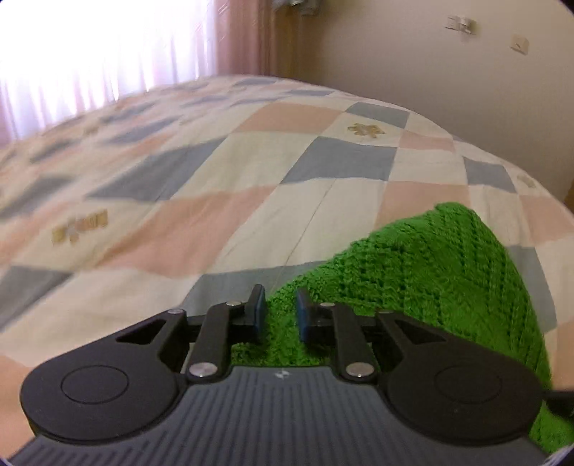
At what distance from the camera does the garment at (431,272) appear?
0.134 m
At what distance from the camera does the beige wall at (413,54) appear?
1.168 m
At what distance from the camera does point (304,183) appear?
0.294 m
